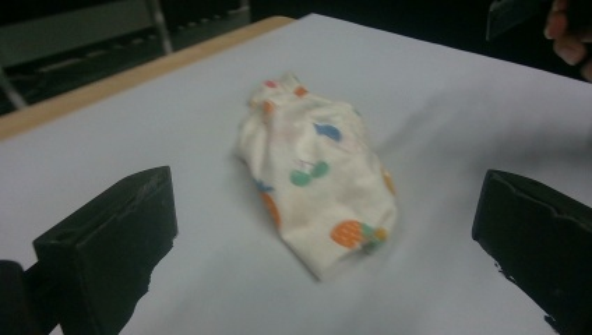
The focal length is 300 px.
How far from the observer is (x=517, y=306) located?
19.6 cm

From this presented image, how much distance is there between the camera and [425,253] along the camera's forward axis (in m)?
0.22

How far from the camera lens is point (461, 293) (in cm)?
20.2

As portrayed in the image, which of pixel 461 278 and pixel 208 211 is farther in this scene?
pixel 208 211

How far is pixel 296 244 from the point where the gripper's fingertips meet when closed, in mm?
126

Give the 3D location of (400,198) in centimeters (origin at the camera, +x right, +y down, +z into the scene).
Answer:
(9.0, 2.7, 26.2)

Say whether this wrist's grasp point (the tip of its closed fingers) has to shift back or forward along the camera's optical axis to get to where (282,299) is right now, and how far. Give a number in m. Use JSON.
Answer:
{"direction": "forward", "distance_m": 0.087}

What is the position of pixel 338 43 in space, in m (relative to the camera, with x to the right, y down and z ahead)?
(0.072, -0.210, 0.512)

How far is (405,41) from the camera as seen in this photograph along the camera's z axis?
20.51 inches

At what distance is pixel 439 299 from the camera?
0.20 meters

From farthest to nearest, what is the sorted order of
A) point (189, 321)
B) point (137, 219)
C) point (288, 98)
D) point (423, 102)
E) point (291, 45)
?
point (291, 45) → point (423, 102) → point (288, 98) → point (189, 321) → point (137, 219)

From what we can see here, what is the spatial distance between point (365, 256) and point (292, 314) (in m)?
0.07

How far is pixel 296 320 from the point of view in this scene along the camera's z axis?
189 mm

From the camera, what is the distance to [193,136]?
326mm

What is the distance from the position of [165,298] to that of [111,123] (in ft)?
0.77

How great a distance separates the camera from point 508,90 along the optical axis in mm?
402

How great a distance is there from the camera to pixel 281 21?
628 millimetres

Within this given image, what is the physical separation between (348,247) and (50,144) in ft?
1.05

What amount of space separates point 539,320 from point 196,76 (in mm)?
440

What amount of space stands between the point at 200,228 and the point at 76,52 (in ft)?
6.98

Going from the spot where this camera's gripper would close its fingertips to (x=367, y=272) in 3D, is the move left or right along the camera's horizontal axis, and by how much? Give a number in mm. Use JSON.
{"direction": "right", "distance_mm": 41}

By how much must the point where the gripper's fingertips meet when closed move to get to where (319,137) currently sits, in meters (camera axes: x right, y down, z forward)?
(0.009, -0.027, 0.141)

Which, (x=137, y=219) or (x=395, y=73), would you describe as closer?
(x=137, y=219)

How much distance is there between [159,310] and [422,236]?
19.3cm

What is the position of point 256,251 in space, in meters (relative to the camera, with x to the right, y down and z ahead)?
(-0.029, 0.062, 0.224)

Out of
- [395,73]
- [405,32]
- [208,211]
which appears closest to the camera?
[208,211]

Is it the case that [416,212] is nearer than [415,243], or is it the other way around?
[415,243]
